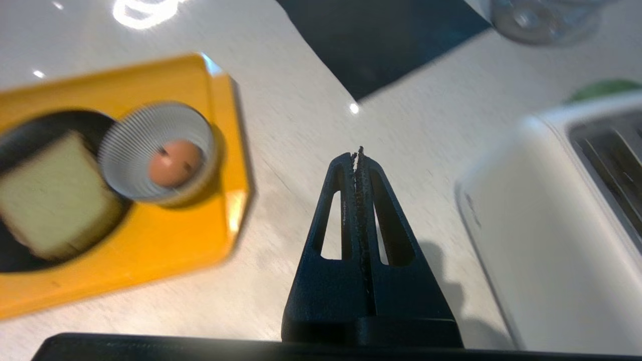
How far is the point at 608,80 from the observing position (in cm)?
44.2

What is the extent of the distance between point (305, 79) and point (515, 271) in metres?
0.341

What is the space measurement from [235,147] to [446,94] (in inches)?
11.30

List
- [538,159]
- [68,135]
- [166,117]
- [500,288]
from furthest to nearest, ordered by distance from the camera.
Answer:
[68,135] → [166,117] → [500,288] → [538,159]

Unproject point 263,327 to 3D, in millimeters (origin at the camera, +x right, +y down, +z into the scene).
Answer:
(-56, 145, 319)

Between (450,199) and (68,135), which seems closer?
(450,199)

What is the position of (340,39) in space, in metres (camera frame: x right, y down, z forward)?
(0.031, -0.213, 0.485)

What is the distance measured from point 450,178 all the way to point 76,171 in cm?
43.6

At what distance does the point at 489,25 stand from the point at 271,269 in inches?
19.04

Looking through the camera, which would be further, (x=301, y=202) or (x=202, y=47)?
(x=202, y=47)

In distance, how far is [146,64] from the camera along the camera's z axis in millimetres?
449

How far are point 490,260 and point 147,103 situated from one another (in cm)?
46.4

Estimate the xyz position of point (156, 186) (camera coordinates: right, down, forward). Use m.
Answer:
(-0.174, 0.006, 0.344)

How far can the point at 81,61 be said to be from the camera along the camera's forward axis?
0.478 meters

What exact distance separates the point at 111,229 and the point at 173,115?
5.56 inches

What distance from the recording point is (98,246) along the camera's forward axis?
1.143ft

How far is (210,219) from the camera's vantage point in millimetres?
367

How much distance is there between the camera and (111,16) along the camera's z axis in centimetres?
51.8

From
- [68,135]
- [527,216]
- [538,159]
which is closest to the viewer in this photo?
[538,159]

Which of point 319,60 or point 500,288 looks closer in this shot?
point 500,288

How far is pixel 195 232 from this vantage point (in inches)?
14.21

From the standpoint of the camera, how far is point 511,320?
0.308 metres

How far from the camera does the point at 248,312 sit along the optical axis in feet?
1.067
